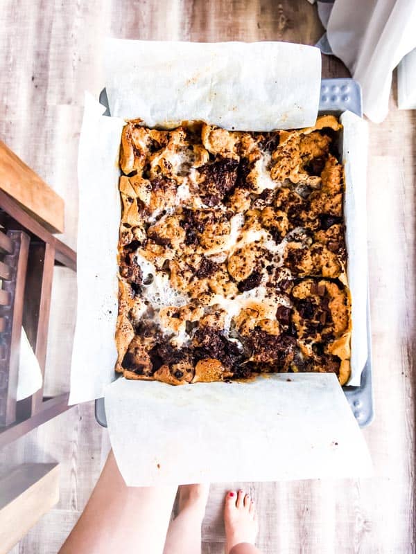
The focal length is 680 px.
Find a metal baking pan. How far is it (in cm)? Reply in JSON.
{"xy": [328, 103], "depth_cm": 67.6}
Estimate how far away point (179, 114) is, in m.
0.691
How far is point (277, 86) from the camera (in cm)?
66.5
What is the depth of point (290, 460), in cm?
62.8
